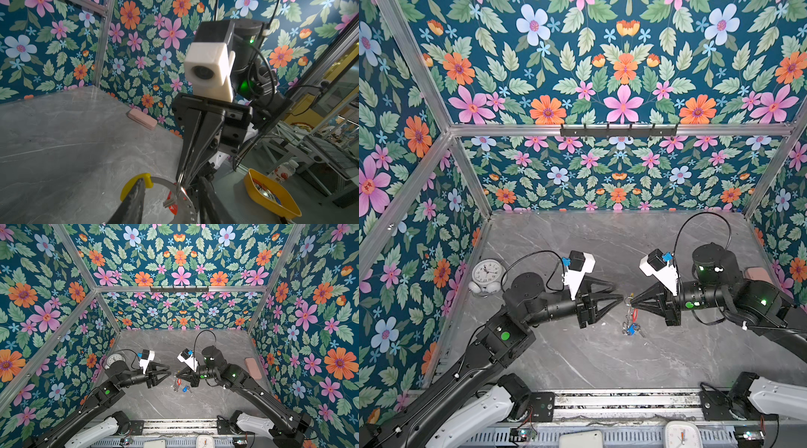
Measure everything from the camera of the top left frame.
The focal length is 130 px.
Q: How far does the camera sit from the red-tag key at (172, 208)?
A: The distance between the camera and the red-tag key at (172, 208) comes out to 6.5 cm.
